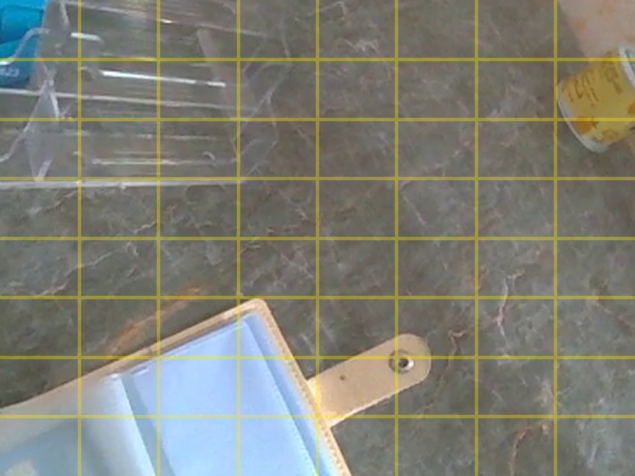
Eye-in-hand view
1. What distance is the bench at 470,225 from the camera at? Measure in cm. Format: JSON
{"result_cm": 43}
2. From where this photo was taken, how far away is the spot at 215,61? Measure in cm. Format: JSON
{"result_cm": 34}
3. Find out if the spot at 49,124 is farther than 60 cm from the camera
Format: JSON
{"result": false}
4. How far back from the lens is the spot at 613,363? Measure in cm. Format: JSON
{"result_cm": 47}
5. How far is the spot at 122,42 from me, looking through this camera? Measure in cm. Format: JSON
{"result_cm": 31}
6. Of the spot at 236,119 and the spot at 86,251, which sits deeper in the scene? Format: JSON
{"result": "spot at 236,119"}
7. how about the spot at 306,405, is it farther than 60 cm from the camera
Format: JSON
{"result": false}
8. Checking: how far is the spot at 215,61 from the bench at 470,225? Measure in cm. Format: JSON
{"result_cm": 19}
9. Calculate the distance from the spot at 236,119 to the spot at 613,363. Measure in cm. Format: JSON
{"result_cm": 31}
